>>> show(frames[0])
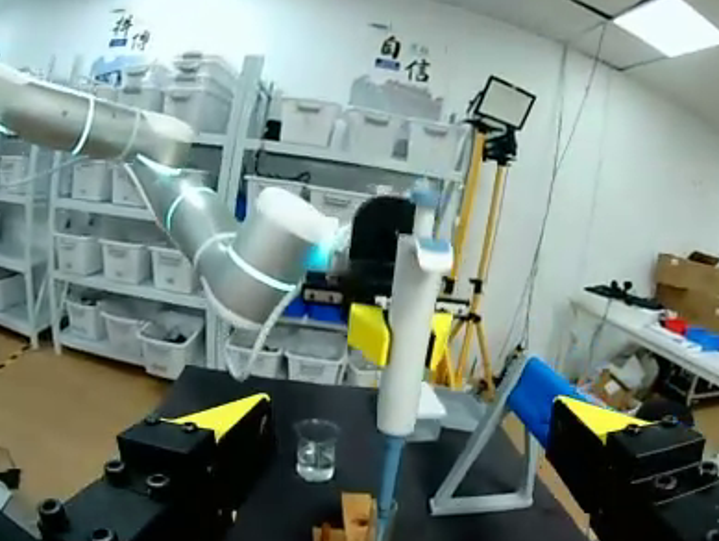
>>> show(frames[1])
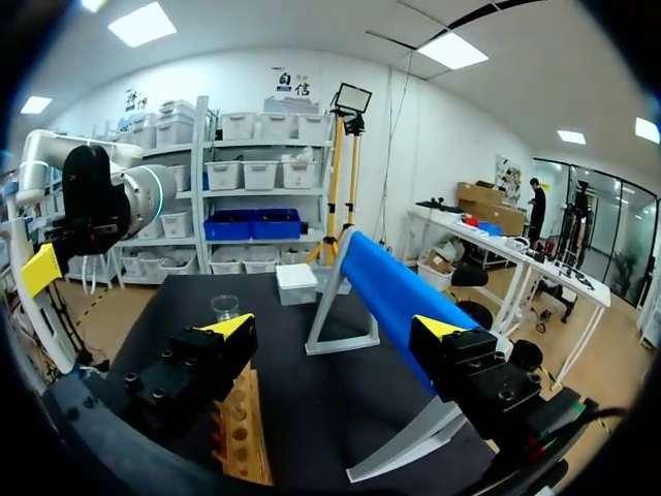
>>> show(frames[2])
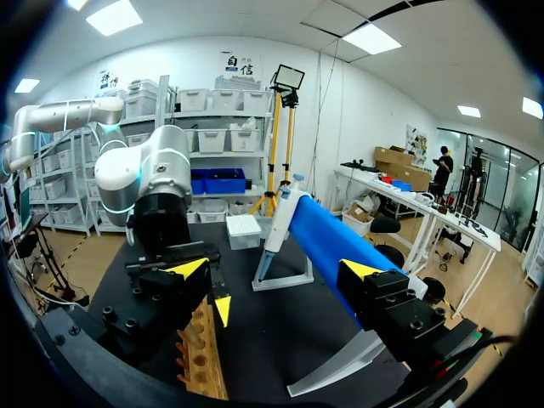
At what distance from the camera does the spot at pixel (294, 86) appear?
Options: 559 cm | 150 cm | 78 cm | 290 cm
150 cm
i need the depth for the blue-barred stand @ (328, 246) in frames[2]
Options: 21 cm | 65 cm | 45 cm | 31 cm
21 cm
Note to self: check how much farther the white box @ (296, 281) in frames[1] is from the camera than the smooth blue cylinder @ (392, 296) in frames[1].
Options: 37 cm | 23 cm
37 cm
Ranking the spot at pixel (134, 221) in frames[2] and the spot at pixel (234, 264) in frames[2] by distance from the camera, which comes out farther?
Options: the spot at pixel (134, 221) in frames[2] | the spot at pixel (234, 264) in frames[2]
the spot at pixel (234, 264) in frames[2]
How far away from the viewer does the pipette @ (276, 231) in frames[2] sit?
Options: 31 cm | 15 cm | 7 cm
31 cm
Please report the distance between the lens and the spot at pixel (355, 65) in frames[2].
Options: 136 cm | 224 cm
224 cm
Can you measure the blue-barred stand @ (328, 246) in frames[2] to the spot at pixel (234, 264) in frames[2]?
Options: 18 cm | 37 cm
37 cm
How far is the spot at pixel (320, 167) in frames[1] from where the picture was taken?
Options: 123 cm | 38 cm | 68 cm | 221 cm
221 cm
